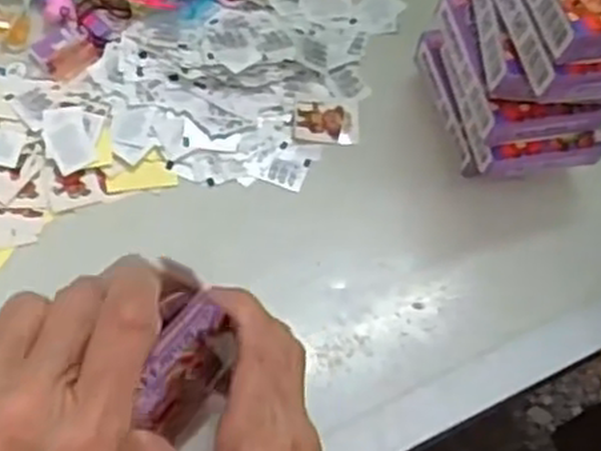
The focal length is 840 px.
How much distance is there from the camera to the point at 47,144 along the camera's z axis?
47.9 cm

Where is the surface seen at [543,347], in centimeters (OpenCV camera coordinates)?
(13.0, 6.6, 47.5)

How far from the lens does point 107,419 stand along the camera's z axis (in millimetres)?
244

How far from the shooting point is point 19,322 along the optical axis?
26.8 centimetres

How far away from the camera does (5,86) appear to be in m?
0.489

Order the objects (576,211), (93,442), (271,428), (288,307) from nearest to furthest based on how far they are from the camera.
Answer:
(93,442), (271,428), (288,307), (576,211)

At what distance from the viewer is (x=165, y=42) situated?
50.4 centimetres

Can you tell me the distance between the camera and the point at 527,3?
0.413 meters

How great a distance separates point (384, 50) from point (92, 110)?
0.187 meters

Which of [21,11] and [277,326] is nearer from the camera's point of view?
[277,326]

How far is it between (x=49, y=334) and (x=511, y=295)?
0.978ft

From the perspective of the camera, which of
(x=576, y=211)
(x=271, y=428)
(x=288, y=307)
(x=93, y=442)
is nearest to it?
(x=93, y=442)

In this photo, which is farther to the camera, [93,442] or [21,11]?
[21,11]

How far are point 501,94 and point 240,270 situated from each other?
0.164 m

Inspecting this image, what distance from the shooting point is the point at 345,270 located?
1.565 feet

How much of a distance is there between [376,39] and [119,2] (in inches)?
6.48

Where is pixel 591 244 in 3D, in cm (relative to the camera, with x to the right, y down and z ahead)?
(16.3, 1.1, 50.0)

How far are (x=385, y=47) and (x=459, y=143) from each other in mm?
83

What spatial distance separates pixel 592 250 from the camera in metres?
0.499

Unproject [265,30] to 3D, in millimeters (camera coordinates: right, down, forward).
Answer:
(-22, -121, 523)

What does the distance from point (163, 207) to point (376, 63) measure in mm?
167

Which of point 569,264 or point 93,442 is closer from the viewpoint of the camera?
point 93,442

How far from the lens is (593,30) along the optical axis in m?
0.387
